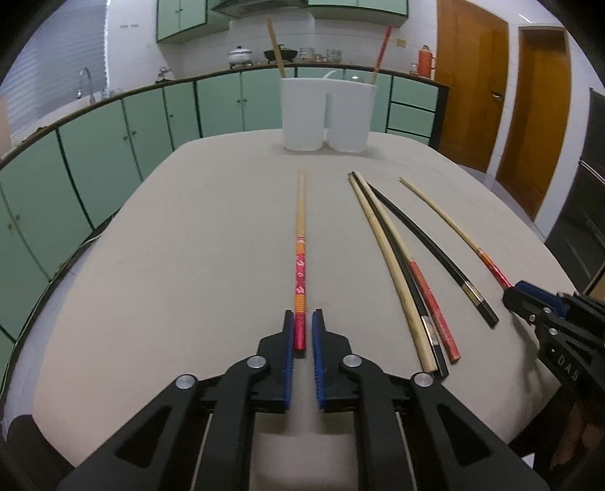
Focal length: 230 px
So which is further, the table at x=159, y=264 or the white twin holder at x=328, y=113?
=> The white twin holder.
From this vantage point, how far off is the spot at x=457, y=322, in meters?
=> 0.127 m.
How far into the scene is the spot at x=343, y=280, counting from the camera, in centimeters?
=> 15.5 cm.
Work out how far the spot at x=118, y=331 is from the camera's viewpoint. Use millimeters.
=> 116 mm.
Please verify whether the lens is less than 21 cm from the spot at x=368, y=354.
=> Yes.
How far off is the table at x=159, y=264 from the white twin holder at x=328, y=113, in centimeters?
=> 31.5 cm.
